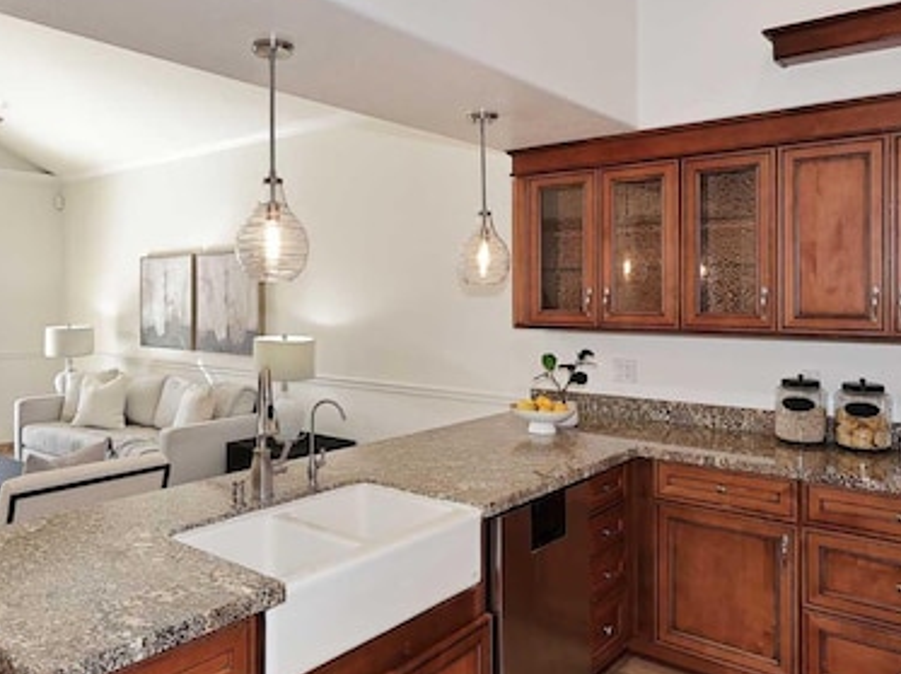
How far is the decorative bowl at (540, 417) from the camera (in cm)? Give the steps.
Opposite edges: (512, 412), (577, 412)
True span ≈ 29.5 cm
Span in the image = 577 - 512 = 65 px
Focal length ≈ 750 px
Distance from the camera = focal length × true span / span in the image = 750 × 29.5 / 65 = 340.4 cm
